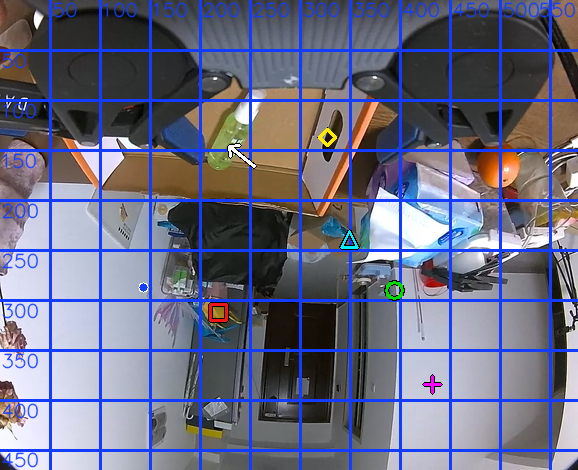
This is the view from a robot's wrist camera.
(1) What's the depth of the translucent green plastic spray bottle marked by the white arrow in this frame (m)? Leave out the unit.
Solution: 0.31
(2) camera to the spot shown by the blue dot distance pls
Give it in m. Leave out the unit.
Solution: 1.47
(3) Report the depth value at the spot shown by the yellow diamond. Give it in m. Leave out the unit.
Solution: 0.28
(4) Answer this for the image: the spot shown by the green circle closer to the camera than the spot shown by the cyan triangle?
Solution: Nope
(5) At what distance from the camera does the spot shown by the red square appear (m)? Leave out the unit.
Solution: 2.34
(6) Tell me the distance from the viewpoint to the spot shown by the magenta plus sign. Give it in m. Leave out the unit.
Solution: 2.03
